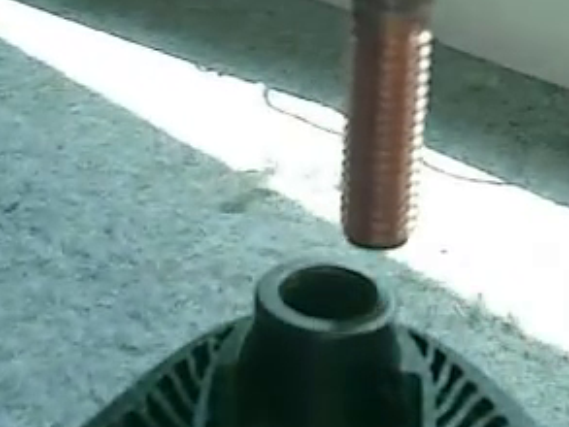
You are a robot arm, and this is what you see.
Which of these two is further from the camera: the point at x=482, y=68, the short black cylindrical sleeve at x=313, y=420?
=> The point at x=482, y=68 lies farther out.
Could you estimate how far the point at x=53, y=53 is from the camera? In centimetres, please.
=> It's about 52.2 centimetres away.
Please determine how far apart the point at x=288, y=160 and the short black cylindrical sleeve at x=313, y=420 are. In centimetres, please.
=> Somewhere around 31.6 centimetres.
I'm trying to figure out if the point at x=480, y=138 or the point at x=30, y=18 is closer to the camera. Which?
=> The point at x=480, y=138 is the nearer one.
